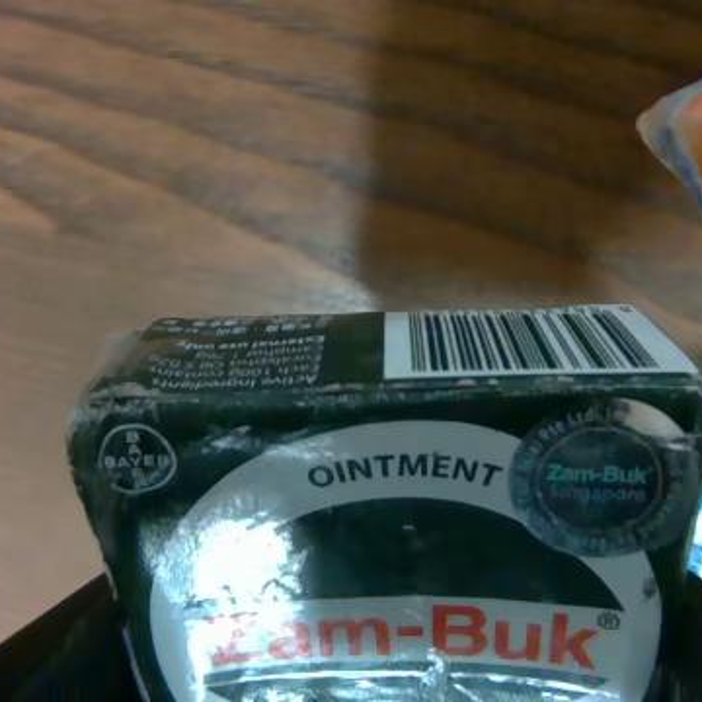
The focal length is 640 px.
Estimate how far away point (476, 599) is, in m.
0.065
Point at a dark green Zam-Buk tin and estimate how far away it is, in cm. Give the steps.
Location: (392, 488)
Edge pixels: (84, 504), (697, 504)
Apparent span = 697 - 84 = 613 px
Physical span: about 6.1 cm
Distance = focal length * physical span / apparent span = 640 * 6.1 / 613 = 6.4 cm
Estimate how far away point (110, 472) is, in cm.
6.1
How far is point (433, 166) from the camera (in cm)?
13.1
